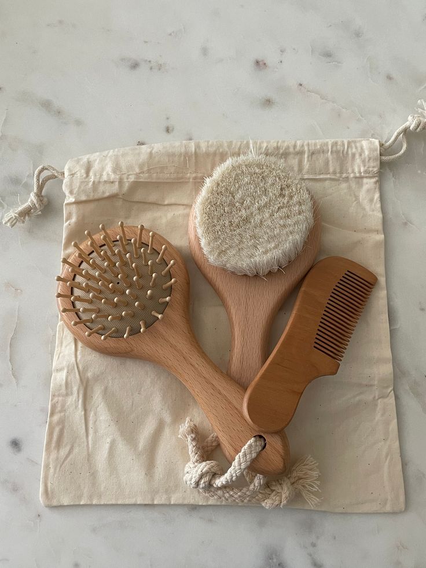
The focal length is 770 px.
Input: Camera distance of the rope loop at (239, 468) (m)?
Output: That's 0.351 m.
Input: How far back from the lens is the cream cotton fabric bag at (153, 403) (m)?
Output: About 0.384 m.
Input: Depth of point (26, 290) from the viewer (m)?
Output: It's 0.407 m away.
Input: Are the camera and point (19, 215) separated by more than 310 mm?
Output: yes
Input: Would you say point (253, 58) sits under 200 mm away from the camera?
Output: no
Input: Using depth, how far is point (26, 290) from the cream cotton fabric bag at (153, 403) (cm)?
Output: Approximately 9.1 cm.
